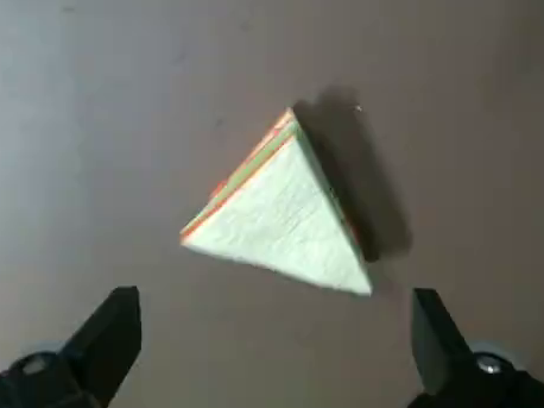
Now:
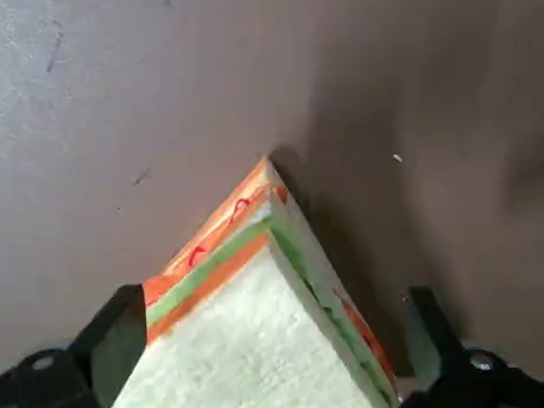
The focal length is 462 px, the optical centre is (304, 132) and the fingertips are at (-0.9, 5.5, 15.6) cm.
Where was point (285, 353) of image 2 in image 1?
[301, 202]
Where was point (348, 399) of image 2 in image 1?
[334, 236]
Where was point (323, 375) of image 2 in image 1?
[321, 219]
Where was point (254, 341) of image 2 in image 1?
[283, 195]
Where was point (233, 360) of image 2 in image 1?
[272, 208]
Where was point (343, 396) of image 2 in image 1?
[331, 234]
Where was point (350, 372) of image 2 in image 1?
[336, 218]
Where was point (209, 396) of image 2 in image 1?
[258, 235]
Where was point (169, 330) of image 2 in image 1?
[236, 193]
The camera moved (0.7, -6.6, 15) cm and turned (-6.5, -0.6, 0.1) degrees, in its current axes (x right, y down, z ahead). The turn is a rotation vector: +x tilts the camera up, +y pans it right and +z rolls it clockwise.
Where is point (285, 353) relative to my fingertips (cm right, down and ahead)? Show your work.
Same point in image 1: (301, 202)
Lens distortion: small
With the camera's turn undone = (301, 202) rotated by (6.5, 0.6, -0.1) degrees = (306, 149)
Shift in y = 149 - 353 = -204 px
Pixels from centre = 149 - 132 = 17 px
Depth = (focal length * move down - pixels from centre * move ahead) / shift = (462 * (-6.6) - 17 * 15) / (-204) = (-3049.2 - 255) / (-204) = -3304.2 / (-204) = 16.2 cm
Right of the camera = (x - centre x) * depth / focal length = (285 - 304) * 16.2 / 462 = -0.7 cm
Down from the camera = (y - centre y) * depth / focal length = (353 - 132) * 16.2 / 462 = 7.7 cm
From the fingertips = (right, down, depth) - fingertips = (-0.7, 7.7, 16.2) - (-0.9, 5.5, 15.6) = (0.2, 2.2, 0.6) cm
Would closing now pinch that exact spot? no
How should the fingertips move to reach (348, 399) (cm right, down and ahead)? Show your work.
Same point in image 1: (334, 236)
Lens distortion: small
With the camera's turn undone = (334, 236) rotated by (6.5, 0.6, -0.1) degrees = (338, 182)
Shift in y = 182 - 399 = -217 px
Pixels from centre = 182 - 132 = 50 px
Depth = (focal length * move down - pixels from centre * move ahead) / shift = (462 * (-6.6) - 50 * 15) / (-217) = (-3049.2 - 750) / (-217) = -3799.2 / (-217) = 17.5 cm
Right of the camera = (x - centre x) * depth / focal length = (348 - 304) * 17.5 / 462 = 1.7 cm
Down from the camera = (y - centre y) * depth / focal length = (399 - 132) * 17.5 / 462 = 10.1 cm
From the fingertips = (right, down, depth) - fingertips = (1.7, 10.1, 17.5) - (-0.9, 5.5, 15.6) = (2.6, 4.6, 1.9) cm
Would closing now pinch that exact spot? no
